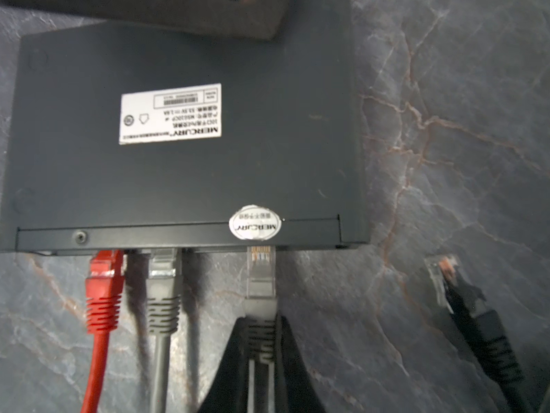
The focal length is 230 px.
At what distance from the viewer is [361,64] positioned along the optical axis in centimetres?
11.8

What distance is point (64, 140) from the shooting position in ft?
0.323

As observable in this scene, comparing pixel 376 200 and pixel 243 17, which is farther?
pixel 376 200

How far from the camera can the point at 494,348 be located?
90mm

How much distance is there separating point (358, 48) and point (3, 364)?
24.1 centimetres

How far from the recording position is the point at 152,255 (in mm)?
99

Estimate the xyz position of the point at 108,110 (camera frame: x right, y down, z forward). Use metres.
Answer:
(-0.075, -0.040, 0.098)

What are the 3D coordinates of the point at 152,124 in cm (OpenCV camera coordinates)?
(-5.3, -3.3, 9.6)

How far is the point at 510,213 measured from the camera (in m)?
0.108

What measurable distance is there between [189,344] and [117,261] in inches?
1.98

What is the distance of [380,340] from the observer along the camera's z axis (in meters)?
0.106

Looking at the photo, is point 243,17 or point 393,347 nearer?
point 243,17

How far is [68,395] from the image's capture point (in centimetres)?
11.1

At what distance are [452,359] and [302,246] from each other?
78 mm

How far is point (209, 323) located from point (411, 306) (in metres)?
0.091

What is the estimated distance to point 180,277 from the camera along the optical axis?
101 mm

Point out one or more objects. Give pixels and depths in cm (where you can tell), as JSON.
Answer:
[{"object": "red plug", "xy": [101, 279], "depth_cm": 10.0}, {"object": "loose black cable plug", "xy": [450, 279]}, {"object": "grey plug", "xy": [163, 272], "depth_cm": 9.8}]
